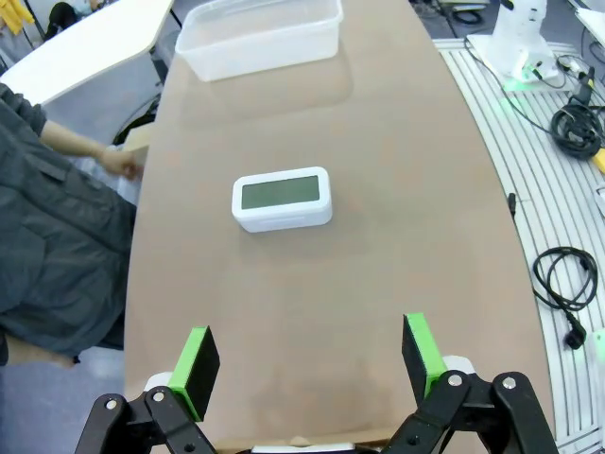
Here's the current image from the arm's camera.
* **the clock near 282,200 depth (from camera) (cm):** 46.1
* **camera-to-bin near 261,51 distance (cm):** 58.7
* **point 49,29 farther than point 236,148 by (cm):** 203.7
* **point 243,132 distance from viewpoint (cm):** 58.1
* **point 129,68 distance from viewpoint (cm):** 237.1
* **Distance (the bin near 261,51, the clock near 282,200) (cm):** 32.9
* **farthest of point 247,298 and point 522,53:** point 522,53
